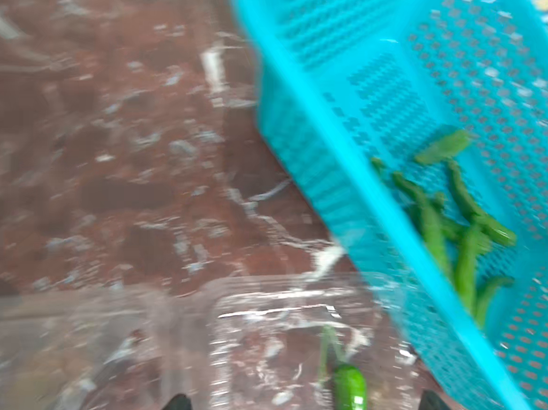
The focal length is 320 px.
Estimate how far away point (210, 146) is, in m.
0.233
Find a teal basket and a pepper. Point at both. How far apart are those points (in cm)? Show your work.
Teal basket: pixel (403, 40), depth: about 33.3 cm
Pepper: pixel (500, 233), depth: about 31.6 cm
Offset in the image plane: about 21.2 cm
Depth offset = 33.3 - 31.6 = 1.7 cm
Total distance = sqrt(offset in the image plane^2 + depth offset^2) = sqrt(21.2^2 + 1.7^2) = 21.3 cm
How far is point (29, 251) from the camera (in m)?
0.176
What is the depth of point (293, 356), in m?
0.228
